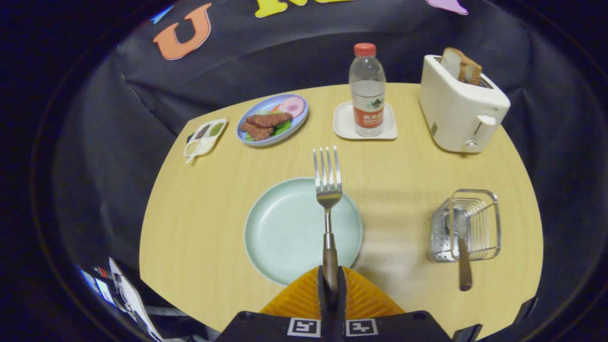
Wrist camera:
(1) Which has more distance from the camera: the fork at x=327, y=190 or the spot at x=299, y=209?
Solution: spot at x=299, y=209
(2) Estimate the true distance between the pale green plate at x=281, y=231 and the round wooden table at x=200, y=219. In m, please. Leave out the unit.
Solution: 0.238
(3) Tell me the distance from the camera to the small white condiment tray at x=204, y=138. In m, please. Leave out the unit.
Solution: 0.571
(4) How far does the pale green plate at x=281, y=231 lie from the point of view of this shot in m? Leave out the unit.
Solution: 0.316
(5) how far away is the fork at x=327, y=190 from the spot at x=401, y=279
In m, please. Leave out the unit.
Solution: 0.208
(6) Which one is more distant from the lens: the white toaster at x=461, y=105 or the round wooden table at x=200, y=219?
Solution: round wooden table
